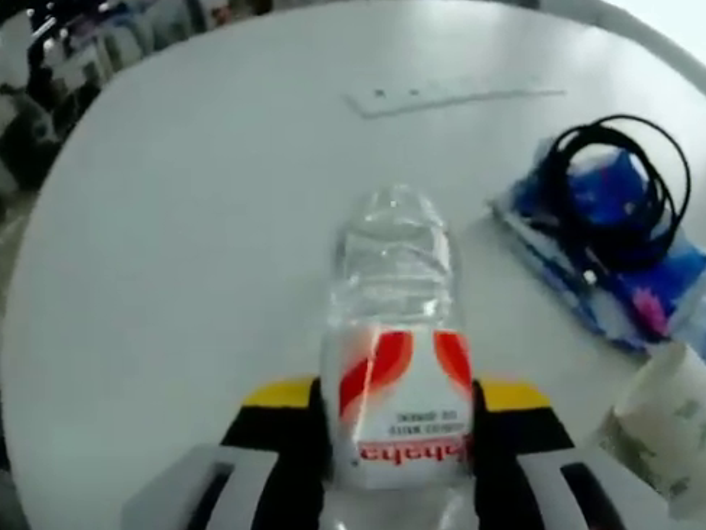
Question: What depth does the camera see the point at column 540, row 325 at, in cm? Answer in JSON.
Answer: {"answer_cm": 13.9}

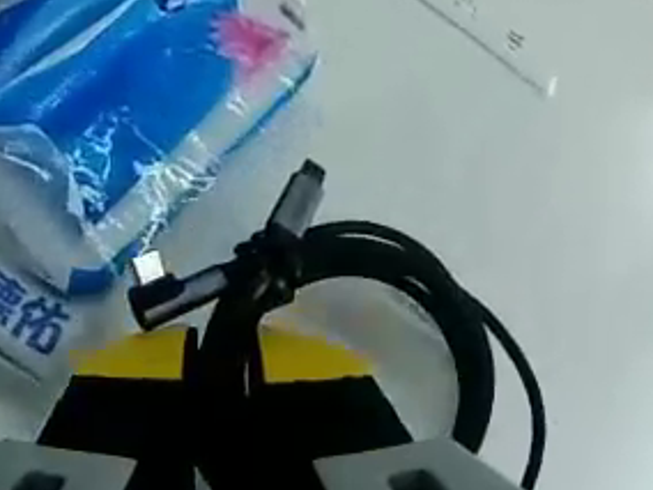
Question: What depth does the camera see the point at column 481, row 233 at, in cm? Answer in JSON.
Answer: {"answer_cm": 20.8}

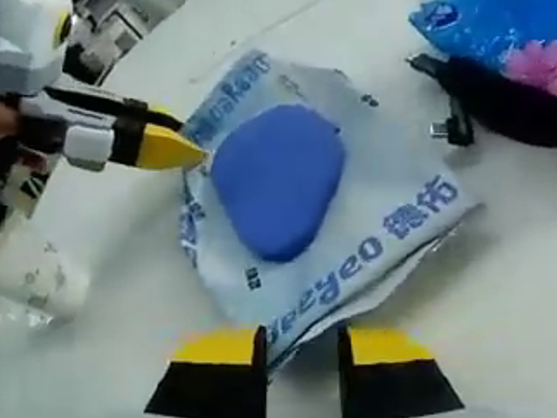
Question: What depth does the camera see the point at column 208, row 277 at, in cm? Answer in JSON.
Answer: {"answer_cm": 17.2}

